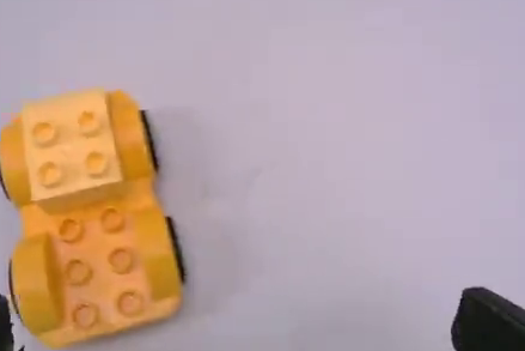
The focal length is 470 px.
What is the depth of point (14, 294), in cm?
15.8
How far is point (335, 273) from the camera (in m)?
0.199
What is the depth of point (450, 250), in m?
0.207
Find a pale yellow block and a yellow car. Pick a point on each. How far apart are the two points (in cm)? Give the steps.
Pale yellow block: pixel (72, 143), depth ≈ 17.2 cm
Yellow car: pixel (93, 215), depth ≈ 17.8 cm
Offset across the image ≈ 2.8 cm
Depth offset = 17.8 − 17.2 = 0.6 cm
Distance = √(offset across the image² + depth offset²) = √(2.8² + 0.6²) = 2.9 cm
